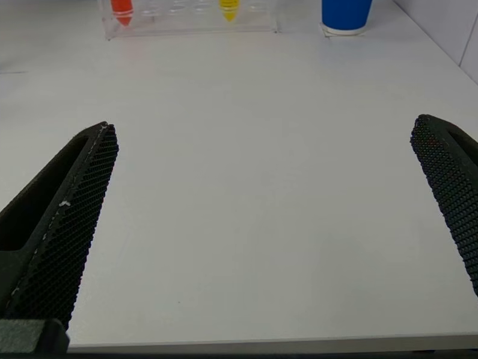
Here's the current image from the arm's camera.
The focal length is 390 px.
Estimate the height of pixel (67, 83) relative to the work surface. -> 0.000 m
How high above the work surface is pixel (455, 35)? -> 0.025 m
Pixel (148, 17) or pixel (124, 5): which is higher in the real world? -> Pixel (124, 5)
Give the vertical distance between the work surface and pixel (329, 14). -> 0.027 m
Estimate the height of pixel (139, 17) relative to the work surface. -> 0.022 m
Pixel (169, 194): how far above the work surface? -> 0.000 m
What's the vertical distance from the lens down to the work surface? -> 0.212 m
